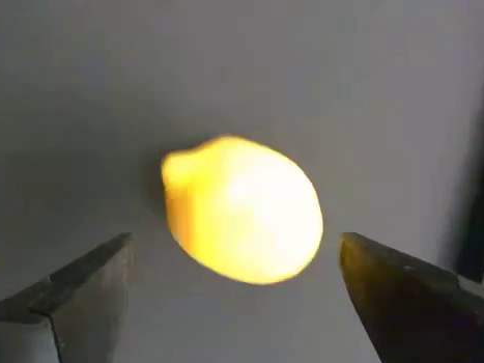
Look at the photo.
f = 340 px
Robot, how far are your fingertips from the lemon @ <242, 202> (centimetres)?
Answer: Around 1.5 centimetres
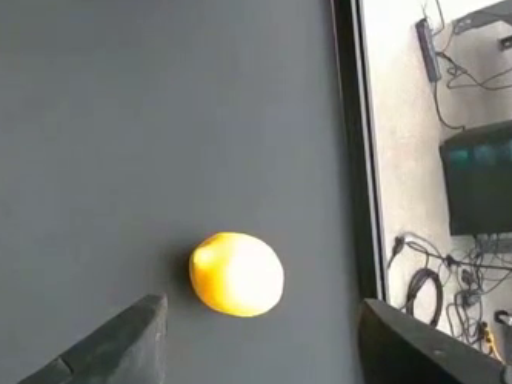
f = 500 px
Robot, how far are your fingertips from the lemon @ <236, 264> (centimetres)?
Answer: Around 19.5 centimetres
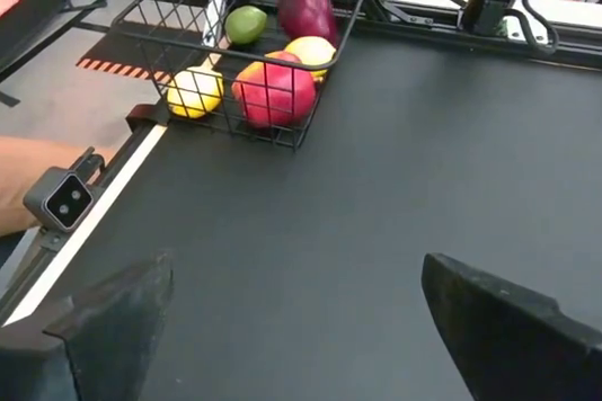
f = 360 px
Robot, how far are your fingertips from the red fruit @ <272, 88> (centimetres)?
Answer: Around 28.0 centimetres
